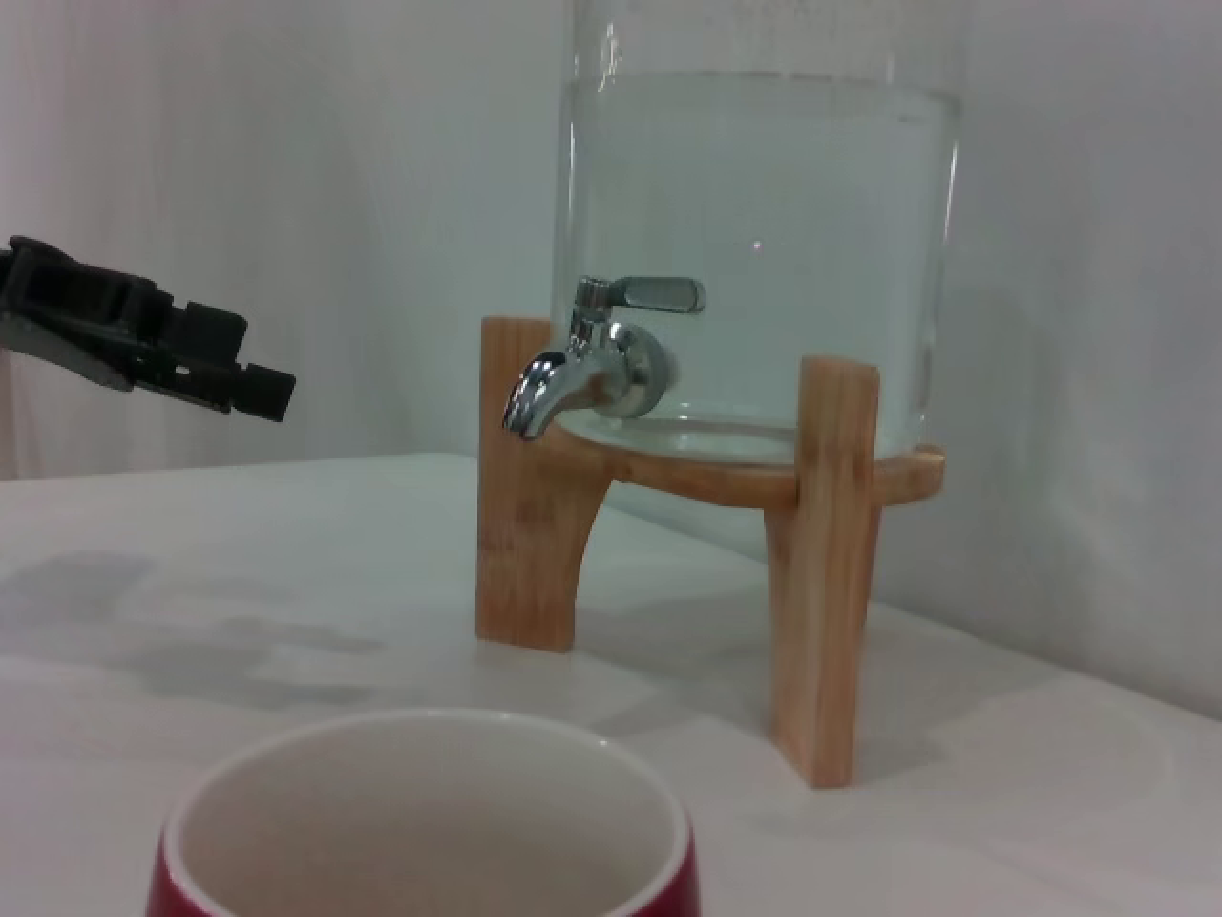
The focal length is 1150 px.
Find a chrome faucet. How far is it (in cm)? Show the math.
Pixel: (613, 367)
Endpoints: (569, 334), (662, 393)
Span in pixels = sqrt((662 - 569)^2 + (393 - 334)^2) = 110 px
Real span: about 4.0 cm
Depth = focal length * real span / span in pixels = 1150 * 4.0 / 110 = 41.8 cm
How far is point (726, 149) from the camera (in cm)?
39.5
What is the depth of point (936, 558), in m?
0.592
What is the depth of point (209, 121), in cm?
119.4
